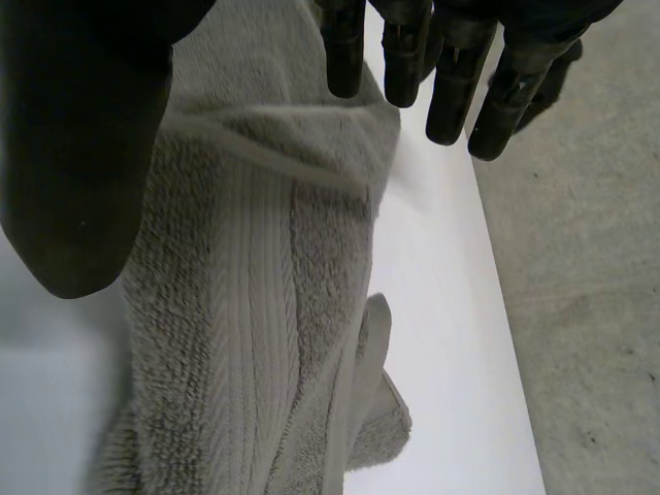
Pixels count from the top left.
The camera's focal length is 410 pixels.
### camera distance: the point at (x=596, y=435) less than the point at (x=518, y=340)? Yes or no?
yes

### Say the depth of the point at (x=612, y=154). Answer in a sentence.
It's about 63.5 centimetres away.

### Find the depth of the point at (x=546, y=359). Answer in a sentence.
It's 62.5 centimetres away.

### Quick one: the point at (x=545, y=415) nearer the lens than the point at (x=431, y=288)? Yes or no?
no

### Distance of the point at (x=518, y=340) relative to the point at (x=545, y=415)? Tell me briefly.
11.4 centimetres

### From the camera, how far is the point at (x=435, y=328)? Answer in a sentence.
That's 49.7 centimetres.

